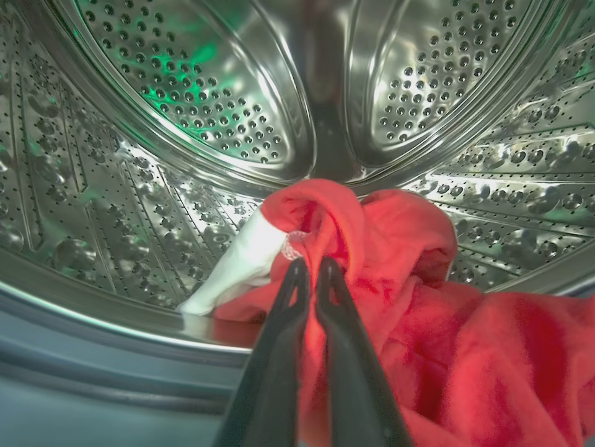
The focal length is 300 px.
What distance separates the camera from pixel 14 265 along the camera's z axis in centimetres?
15.2

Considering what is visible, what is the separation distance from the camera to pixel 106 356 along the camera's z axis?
0.147m

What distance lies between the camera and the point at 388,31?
313 mm

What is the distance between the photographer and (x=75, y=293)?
160 millimetres

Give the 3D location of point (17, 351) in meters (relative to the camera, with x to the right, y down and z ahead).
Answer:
(-0.122, 0.055, 0.129)

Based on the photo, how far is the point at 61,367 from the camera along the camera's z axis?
136mm

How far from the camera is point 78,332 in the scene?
14.9 centimetres

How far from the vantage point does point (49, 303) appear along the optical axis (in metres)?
0.148

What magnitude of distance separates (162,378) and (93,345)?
39mm

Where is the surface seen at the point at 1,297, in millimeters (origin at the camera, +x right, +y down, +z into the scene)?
(-136, 34, 137)

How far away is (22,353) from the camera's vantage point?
0.426ft

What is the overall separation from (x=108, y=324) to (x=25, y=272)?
48 millimetres

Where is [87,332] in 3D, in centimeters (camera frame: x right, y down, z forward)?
(-10.5, 5.4, 15.1)

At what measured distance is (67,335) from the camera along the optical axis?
14.5cm
